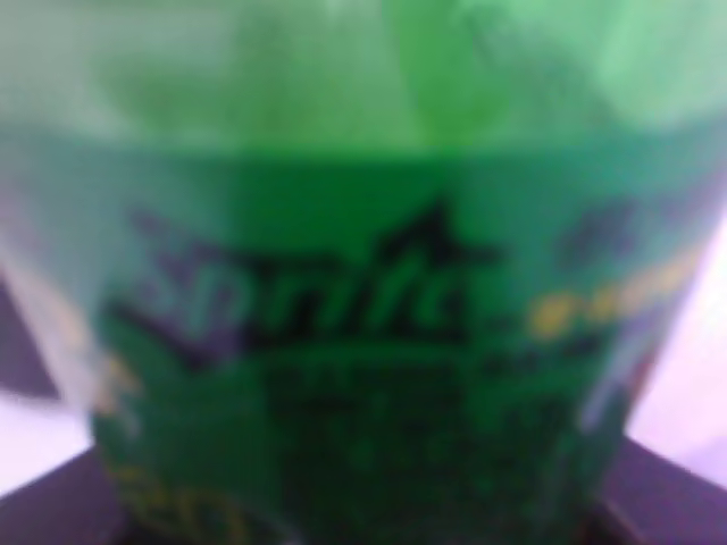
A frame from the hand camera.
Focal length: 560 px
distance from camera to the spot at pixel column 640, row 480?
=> 6.7 cm
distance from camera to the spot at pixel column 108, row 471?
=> 7.0 cm
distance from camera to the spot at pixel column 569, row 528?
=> 6.2 cm
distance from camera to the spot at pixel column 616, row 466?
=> 7.0 cm
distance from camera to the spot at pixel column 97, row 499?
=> 6.3 cm
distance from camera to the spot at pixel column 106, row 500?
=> 6.3 cm
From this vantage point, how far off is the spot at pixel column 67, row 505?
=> 6.2 cm
